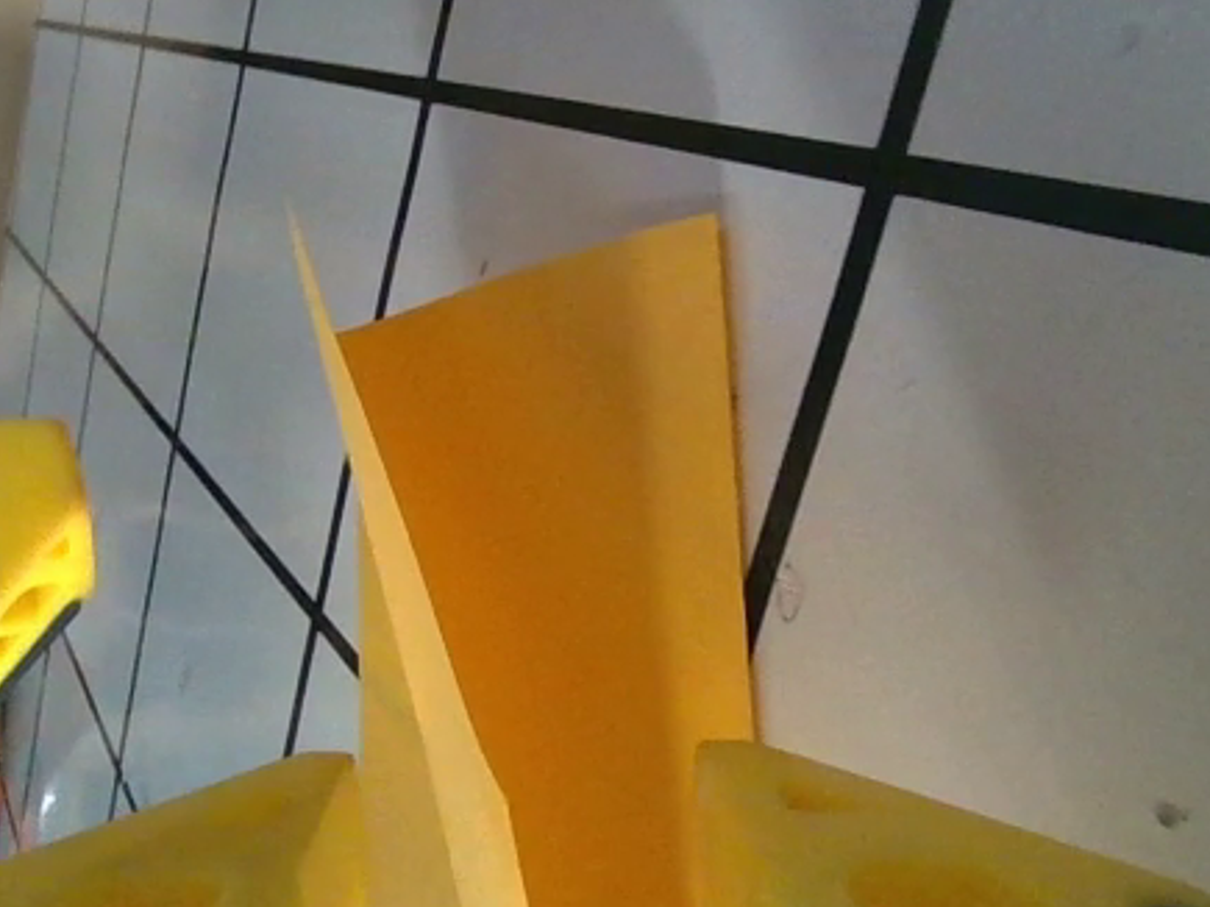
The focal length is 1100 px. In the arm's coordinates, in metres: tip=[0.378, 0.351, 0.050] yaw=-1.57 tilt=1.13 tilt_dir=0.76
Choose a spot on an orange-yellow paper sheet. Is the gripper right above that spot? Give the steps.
Orange-yellow paper sheet: at (538, 421)
Going straight down, the gripper lands at: (803, 778)
Gap right in the image ≈ -0.033 m
Gap up in the image ≈ 0.043 m
Image right, in the arm's axes = (cos(yaw), sin(yaw)) = (cos(-1.57), sin(-1.57)) = (0.001, -1.000)
Image up, in the arm's axes = (-sin(yaw), cos(yaw)) = (1.000, 0.001)
Move = gap right · image right + gap up · image up = -0.033 · (0.001, -1.000) + 0.043 · (1.000, 0.001) = (0.043, 0.033) m
Target = tip + move = (0.378, 0.351) + (0.043, 0.033) = (0.421, 0.384) m
Distance to move = √(0.043² + 0.033²) = 0.054 m
Lined up (within 0.02 m)? 0.054 ≥ 0.02, so no
